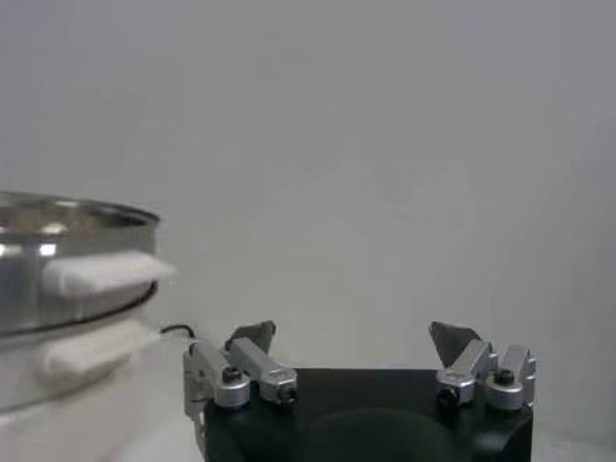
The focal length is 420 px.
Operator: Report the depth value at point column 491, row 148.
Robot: Maybe 0.515 m.
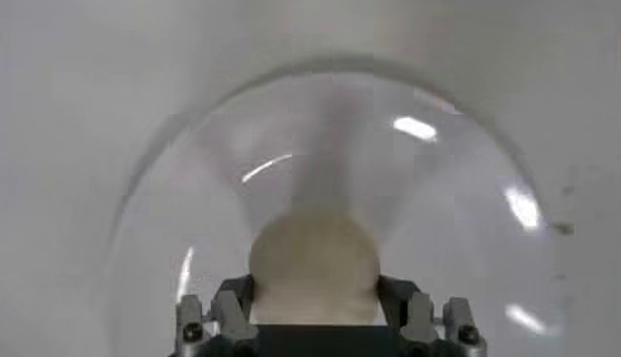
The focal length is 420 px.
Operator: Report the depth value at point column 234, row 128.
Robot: Maybe 0.285 m.
